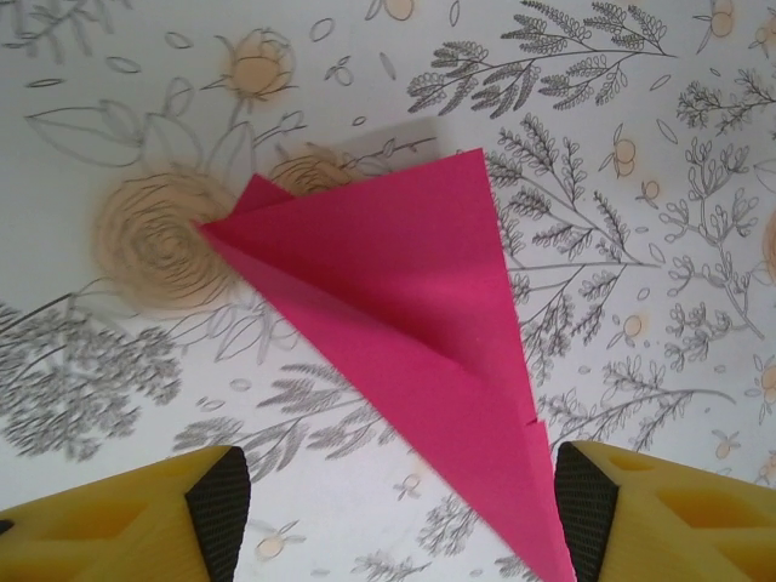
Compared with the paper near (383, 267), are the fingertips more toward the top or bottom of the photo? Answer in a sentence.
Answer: The fingertips are nearer the bottom of the photo than the paper near (383, 267).
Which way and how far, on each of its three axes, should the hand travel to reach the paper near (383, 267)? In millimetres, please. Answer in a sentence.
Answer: Using the gripper's own axes, the move from the fingertips to the paper is 5 millimeters to the left, 13 millimeters up and 70 millimeters forward.
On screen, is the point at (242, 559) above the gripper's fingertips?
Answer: No.
